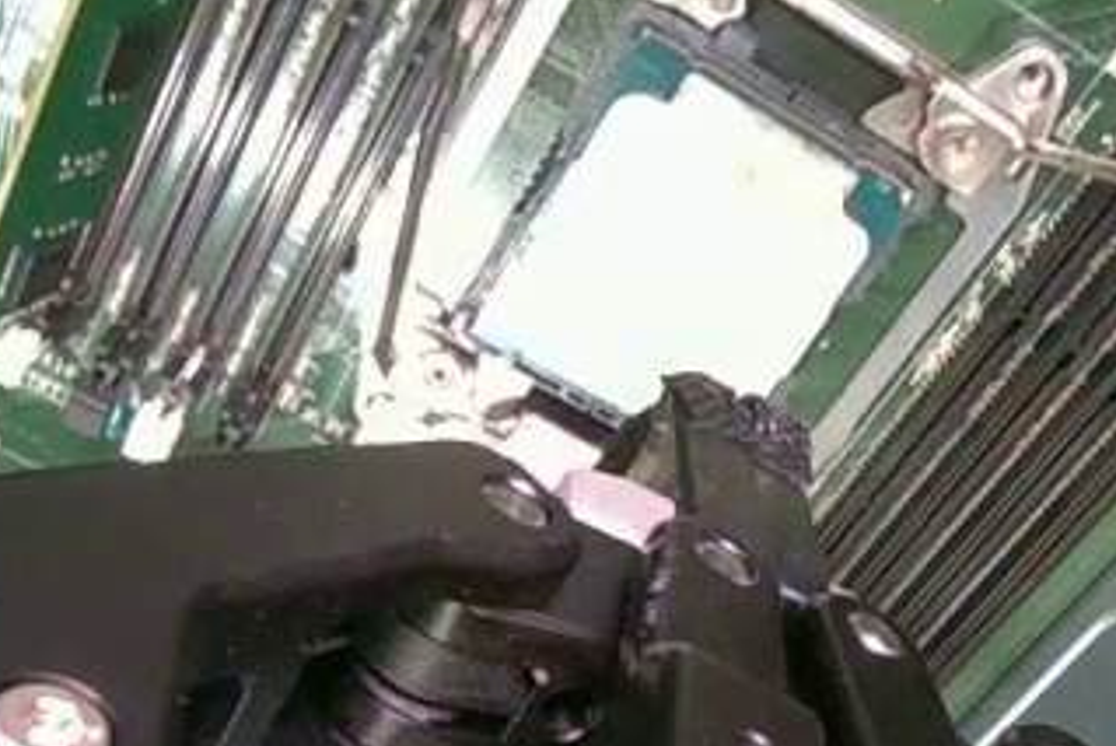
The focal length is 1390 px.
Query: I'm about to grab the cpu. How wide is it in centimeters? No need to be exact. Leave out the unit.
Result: 4
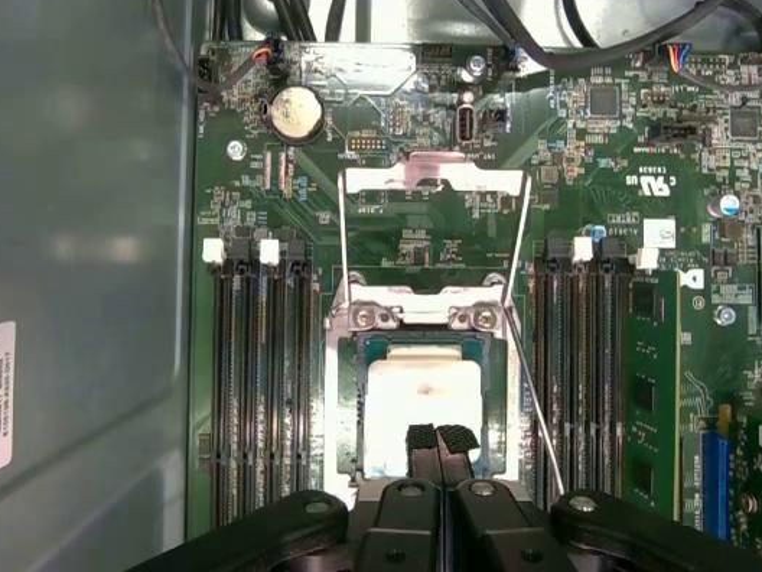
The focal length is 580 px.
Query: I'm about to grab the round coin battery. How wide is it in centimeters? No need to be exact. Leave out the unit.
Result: 2
